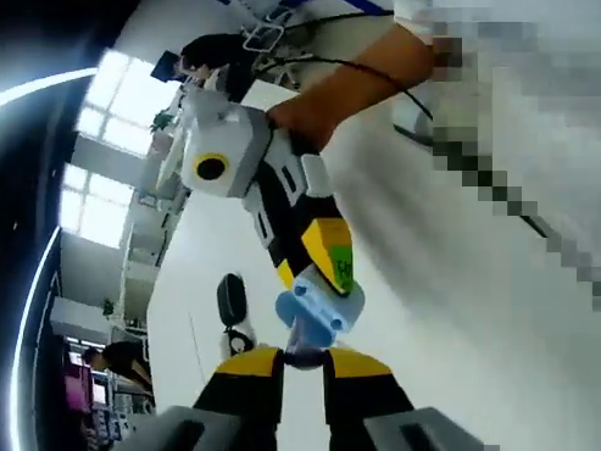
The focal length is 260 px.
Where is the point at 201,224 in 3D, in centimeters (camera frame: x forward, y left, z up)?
(67.7, 27.4, 0.2)

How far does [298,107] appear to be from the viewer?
0.230 meters

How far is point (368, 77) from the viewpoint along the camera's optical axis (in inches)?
9.27

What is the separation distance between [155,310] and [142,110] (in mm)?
4053

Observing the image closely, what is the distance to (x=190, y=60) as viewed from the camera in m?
1.689

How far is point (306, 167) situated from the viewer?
0.573 ft

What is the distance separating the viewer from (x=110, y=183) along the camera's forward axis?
3.839 meters

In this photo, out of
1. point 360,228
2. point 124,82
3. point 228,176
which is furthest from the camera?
point 124,82

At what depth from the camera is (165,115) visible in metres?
2.527

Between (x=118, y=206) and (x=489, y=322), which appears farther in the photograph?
(x=118, y=206)

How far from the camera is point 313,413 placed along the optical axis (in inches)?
9.41

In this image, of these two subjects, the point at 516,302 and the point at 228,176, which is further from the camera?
the point at 228,176

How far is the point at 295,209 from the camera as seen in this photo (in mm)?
178

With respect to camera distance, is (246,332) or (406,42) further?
(246,332)

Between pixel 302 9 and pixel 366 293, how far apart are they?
306.0cm

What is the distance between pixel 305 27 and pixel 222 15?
1.759 m

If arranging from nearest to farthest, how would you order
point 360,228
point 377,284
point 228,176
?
point 228,176 → point 377,284 → point 360,228

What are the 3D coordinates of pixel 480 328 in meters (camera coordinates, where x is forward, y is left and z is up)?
(0.151, -0.139, -0.079)

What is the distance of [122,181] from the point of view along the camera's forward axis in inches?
154.78

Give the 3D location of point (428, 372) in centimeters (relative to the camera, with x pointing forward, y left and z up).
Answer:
(17.0, -10.7, -12.3)

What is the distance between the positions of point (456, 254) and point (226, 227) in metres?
0.459

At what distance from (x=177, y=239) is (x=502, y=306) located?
94.1 centimetres

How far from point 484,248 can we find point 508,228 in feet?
0.088
